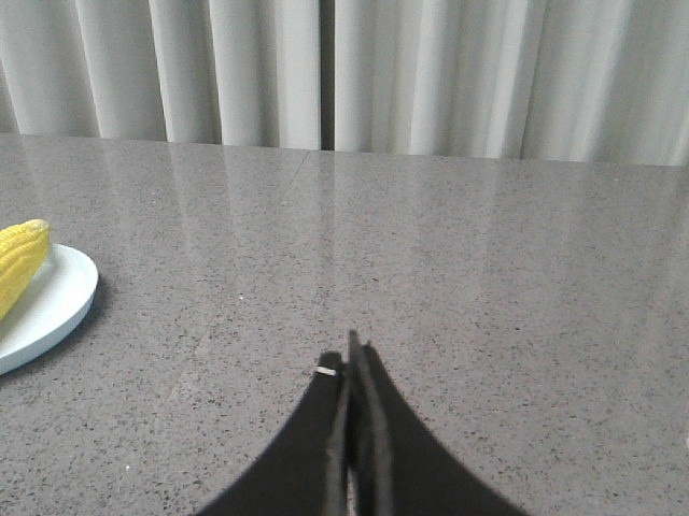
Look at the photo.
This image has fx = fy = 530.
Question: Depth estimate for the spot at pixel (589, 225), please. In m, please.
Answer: approximately 0.577 m

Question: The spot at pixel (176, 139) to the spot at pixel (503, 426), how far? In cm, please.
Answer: approximately 67.0 cm

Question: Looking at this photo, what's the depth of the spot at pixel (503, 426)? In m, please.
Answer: approximately 0.326 m

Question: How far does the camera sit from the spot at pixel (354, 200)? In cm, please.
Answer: approximately 62.8 cm

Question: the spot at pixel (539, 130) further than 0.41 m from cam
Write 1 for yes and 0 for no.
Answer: 1

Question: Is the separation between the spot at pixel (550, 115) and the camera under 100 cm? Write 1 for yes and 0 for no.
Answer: 1

